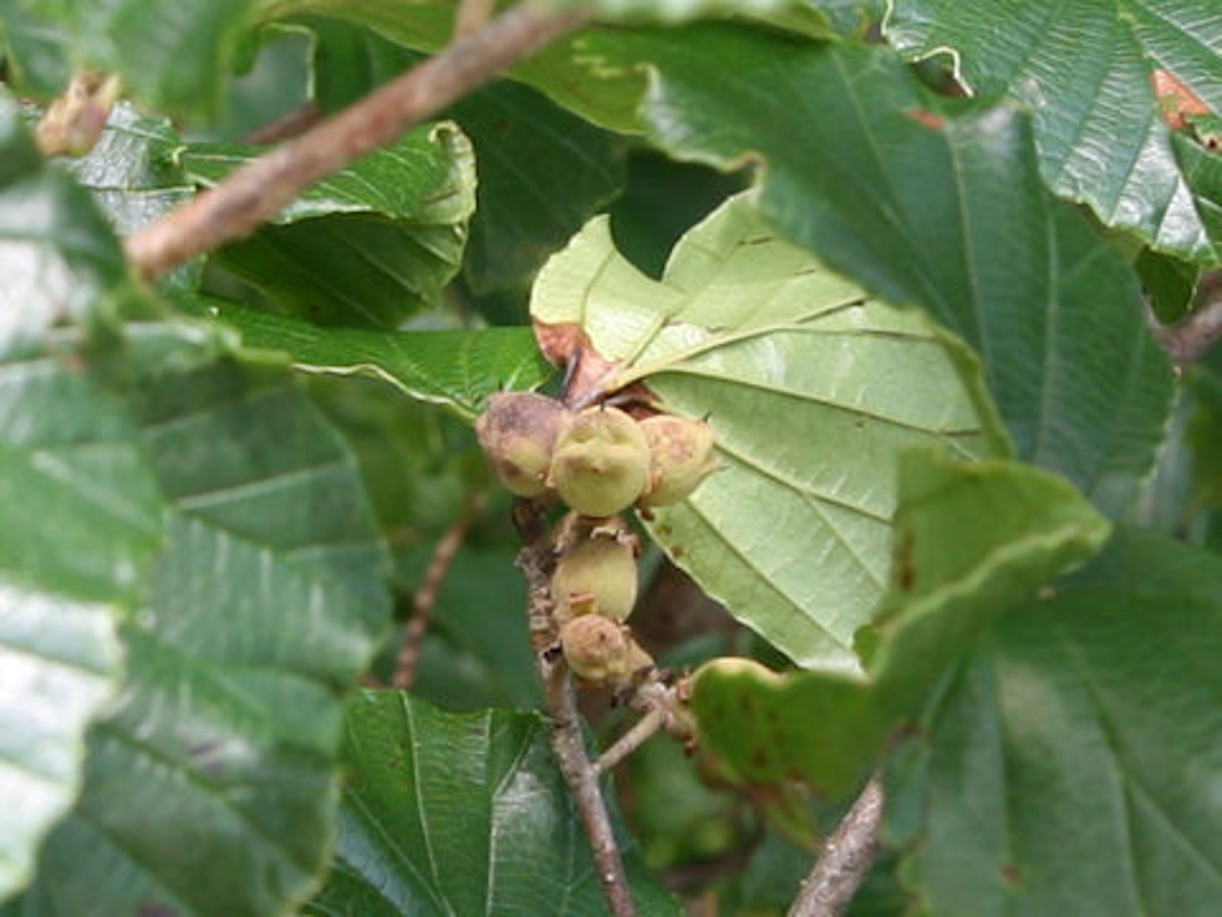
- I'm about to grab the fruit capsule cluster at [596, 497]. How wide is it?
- 0.9 inches
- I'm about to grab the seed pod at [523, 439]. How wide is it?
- 0.5 inches
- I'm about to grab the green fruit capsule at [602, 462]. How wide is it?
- 0.4 inches
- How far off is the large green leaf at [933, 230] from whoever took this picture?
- 12.4 inches
